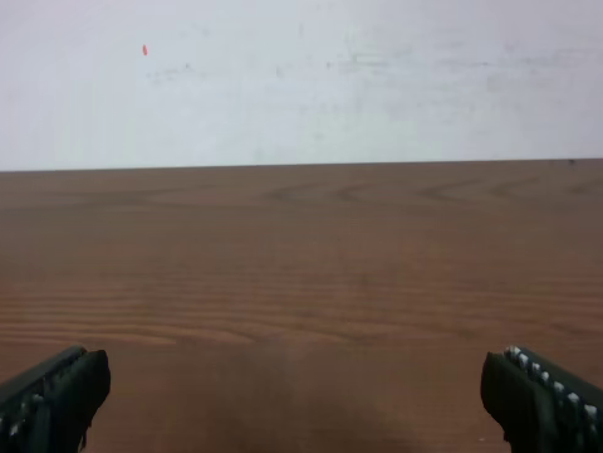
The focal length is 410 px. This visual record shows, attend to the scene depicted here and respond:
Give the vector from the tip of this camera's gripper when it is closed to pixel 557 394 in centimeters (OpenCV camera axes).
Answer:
(4.9, -0.2, -1.9)

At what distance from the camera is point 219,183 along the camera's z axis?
1.851ft

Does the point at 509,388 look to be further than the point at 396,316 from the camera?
No

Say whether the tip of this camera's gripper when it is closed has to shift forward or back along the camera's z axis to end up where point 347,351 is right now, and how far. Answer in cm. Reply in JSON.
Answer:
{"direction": "forward", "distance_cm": 21.5}

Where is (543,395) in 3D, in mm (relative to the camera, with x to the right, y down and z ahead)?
(47, 33, 79)

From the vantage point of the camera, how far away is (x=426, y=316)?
34.0 cm

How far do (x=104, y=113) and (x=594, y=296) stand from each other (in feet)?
2.024

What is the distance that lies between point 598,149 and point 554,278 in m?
0.352

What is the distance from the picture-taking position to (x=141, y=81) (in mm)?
549

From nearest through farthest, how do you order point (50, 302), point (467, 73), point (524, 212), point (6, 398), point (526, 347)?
point (6, 398)
point (526, 347)
point (50, 302)
point (524, 212)
point (467, 73)

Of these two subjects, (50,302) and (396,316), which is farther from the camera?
(50,302)

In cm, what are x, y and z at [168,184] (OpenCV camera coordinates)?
(-18.5, -5.9, 56.7)

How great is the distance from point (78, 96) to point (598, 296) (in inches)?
25.58

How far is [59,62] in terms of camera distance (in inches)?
21.13

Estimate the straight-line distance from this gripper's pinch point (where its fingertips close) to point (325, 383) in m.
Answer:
0.206

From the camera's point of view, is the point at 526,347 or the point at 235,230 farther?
the point at 235,230

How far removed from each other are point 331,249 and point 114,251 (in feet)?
0.750

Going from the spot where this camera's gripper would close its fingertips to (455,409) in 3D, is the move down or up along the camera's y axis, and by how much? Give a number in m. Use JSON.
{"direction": "down", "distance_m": 0.086}

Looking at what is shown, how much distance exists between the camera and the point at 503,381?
9.5 centimetres

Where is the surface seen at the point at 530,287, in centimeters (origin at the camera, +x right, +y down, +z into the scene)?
(20.7, 5.5, 36.8)

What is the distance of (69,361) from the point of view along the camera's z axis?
86 millimetres

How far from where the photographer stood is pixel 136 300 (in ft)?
1.193

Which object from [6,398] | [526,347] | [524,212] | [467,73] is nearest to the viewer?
[6,398]

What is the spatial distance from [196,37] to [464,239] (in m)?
0.411

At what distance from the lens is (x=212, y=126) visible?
1.912ft

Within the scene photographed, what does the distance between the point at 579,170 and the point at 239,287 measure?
51.4cm

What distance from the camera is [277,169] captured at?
0.602 metres
